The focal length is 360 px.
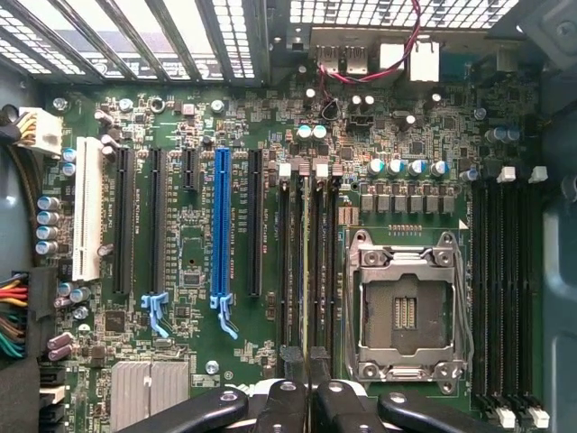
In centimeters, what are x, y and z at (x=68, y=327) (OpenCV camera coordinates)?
(-13.7, 6.7, 22.1)

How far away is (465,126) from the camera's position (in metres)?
0.231

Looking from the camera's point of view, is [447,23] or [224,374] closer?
[447,23]

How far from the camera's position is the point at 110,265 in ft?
0.729

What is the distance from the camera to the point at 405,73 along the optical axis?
206 mm

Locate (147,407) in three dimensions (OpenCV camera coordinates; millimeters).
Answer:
(-85, 113, 212)

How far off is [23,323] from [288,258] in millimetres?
156

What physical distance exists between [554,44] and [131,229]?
0.253 meters

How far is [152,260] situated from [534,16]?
0.799 ft

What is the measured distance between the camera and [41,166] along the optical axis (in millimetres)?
221

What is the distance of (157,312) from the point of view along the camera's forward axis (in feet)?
0.685

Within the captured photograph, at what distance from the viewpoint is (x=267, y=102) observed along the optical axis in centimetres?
22.8

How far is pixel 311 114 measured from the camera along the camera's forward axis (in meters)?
0.229

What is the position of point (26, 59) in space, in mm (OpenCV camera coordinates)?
(-145, -90, 195)

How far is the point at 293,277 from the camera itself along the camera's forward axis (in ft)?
0.732

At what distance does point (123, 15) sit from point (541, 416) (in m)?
0.309

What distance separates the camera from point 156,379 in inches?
8.39

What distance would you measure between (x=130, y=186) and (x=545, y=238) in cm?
26.8

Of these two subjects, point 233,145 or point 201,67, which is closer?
point 201,67

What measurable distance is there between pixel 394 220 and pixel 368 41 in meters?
0.109
